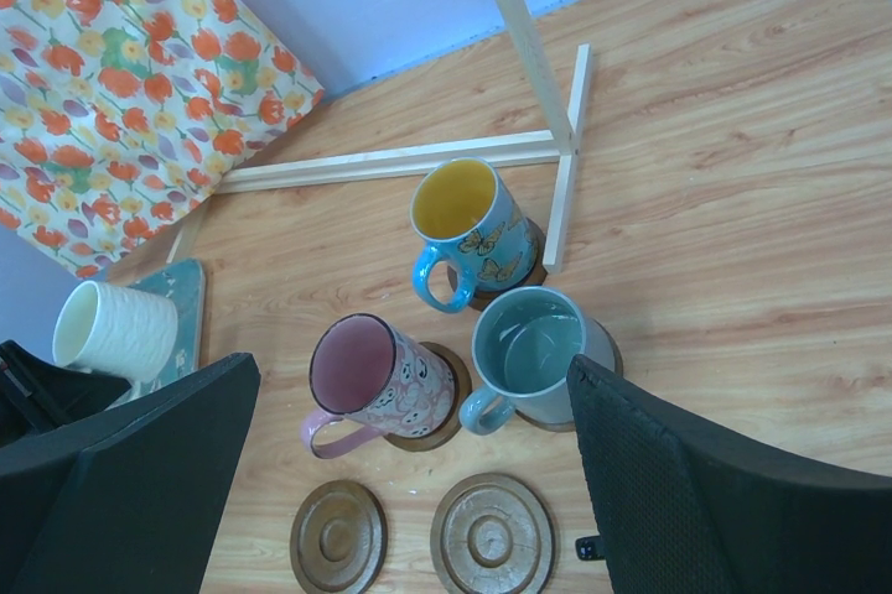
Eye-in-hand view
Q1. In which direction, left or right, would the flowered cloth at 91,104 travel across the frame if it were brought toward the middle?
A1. Right

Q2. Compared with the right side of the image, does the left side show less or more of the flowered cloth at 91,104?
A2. More

